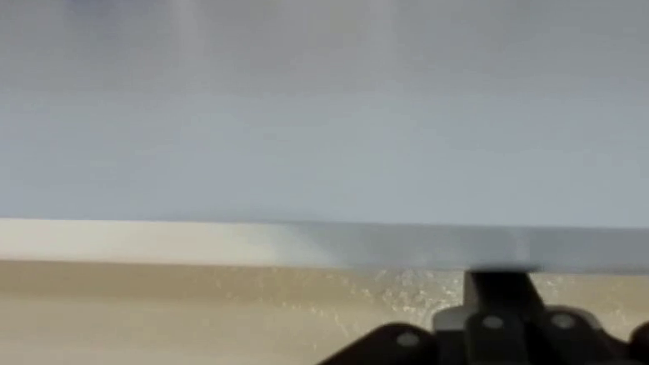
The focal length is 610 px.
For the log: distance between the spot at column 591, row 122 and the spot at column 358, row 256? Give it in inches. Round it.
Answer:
4 in
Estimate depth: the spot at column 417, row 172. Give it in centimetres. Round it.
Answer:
17 cm
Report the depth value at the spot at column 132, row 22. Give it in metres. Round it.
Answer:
0.36 m
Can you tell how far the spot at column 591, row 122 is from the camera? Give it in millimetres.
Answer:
189 mm
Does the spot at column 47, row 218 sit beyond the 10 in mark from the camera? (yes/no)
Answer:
no
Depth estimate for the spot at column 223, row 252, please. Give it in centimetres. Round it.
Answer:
15 cm
